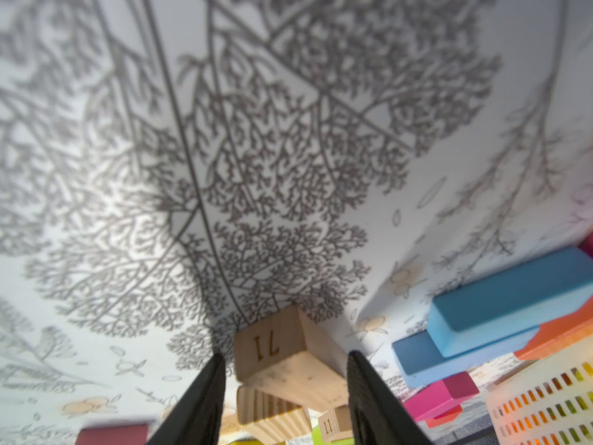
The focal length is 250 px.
deeper of point (498, 259) and the basket at (558, 388): the basket at (558, 388)
viewer distance to the mat at (0, 96): 3.1 centimetres
point (161, 414) depth estimate: 11.7 centimetres
depth reading for point (284, 425): 11.9 centimetres
nearer item, point (333, 164) vs the tan block at (293, 377): point (333, 164)
